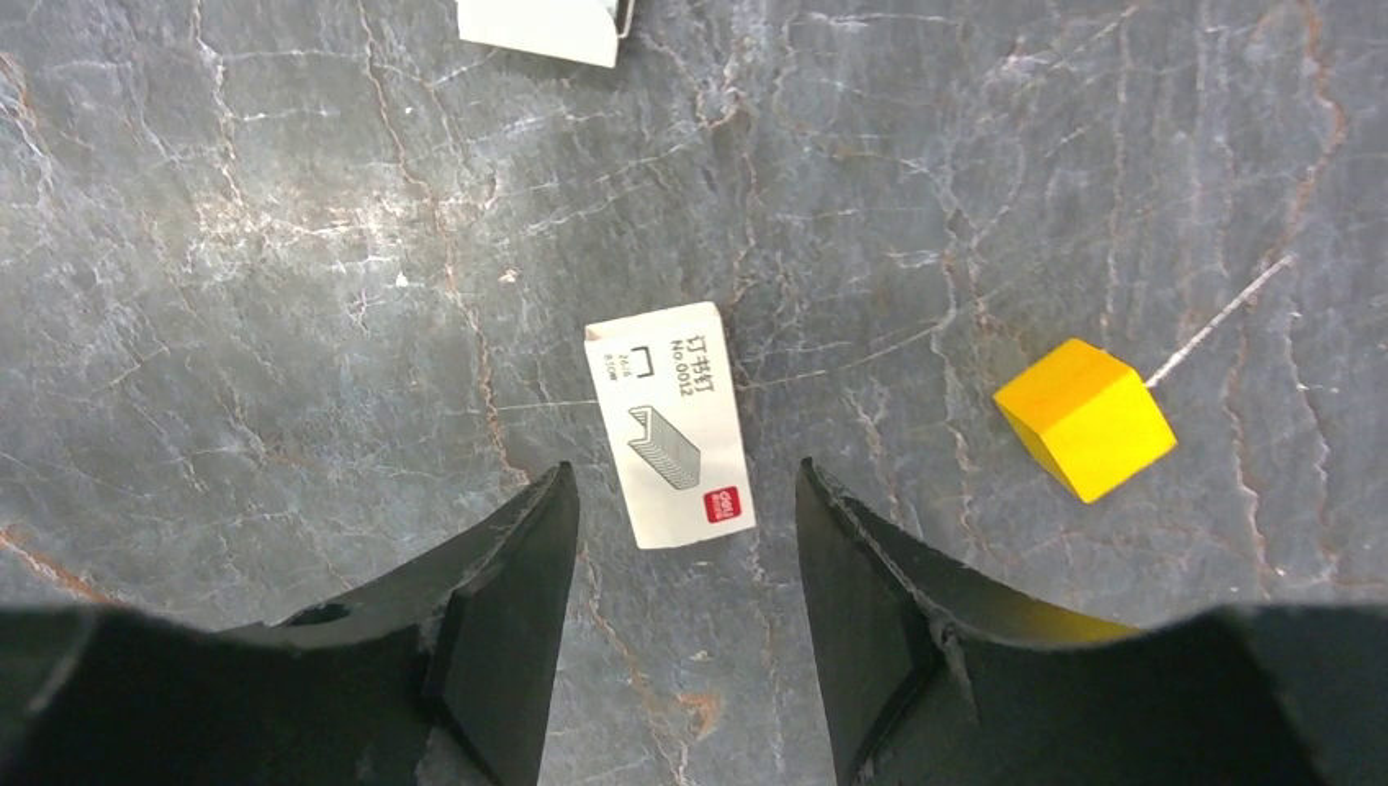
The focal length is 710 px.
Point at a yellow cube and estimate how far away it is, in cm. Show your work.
Pixel: (1077, 402)
Endpoints: (1045, 357), (1128, 478)
Size in pixels = √((1128 - 1045)² + (478 - 357)²) = 147 px
Actual size ≈ 3.4 cm
Distance = focal length · actual size / size in pixels = 710 · 3.4 / 147 = 16.4 cm
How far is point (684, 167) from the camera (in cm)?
15.7
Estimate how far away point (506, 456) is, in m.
0.180
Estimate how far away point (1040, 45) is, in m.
0.153
